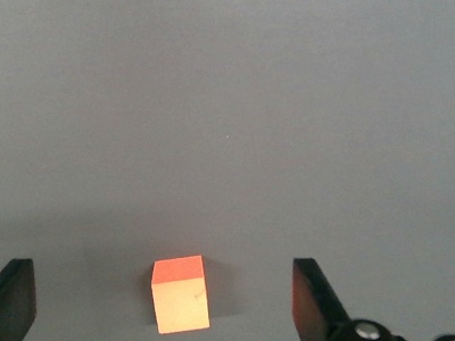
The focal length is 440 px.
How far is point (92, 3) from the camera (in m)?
0.523
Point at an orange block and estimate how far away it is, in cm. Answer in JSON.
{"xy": [179, 282], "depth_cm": 50.9}
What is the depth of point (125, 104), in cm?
53.8
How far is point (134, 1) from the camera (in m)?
0.522
